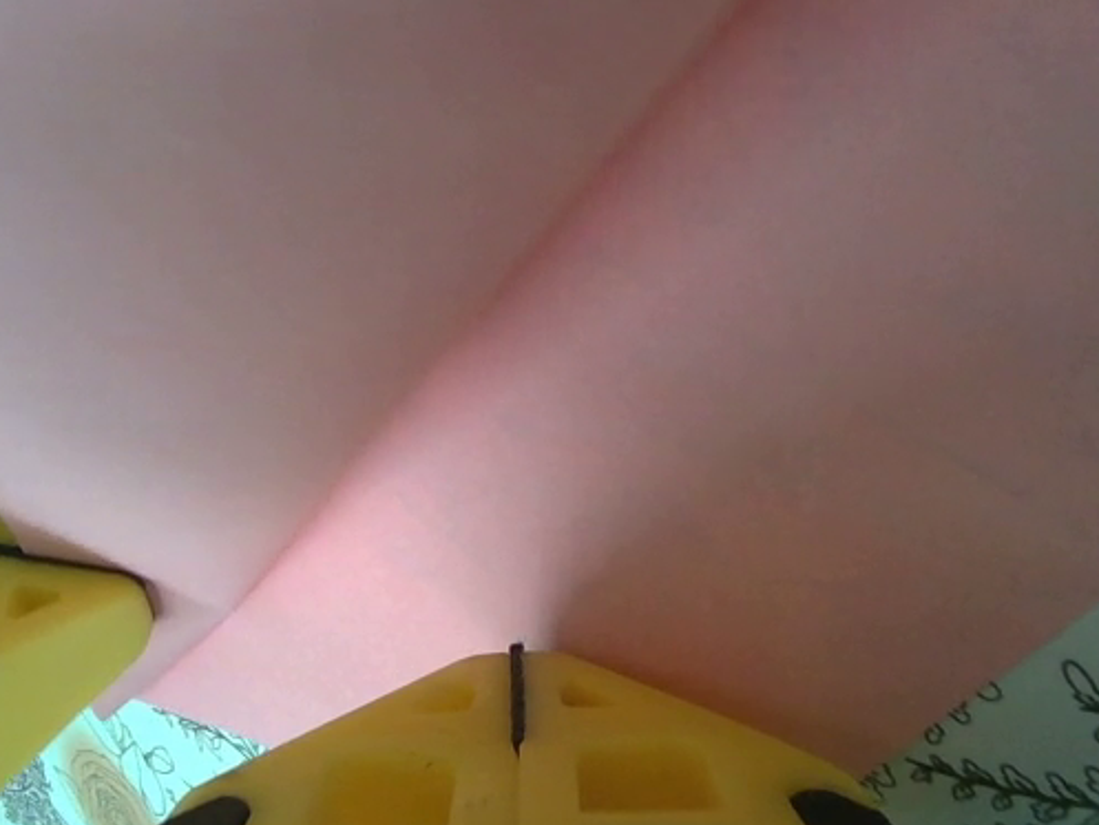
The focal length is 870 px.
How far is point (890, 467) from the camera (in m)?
0.067
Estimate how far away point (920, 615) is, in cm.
7.0
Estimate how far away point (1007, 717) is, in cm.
6.8
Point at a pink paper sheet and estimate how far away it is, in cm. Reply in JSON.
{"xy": [836, 405], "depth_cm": 6.8}
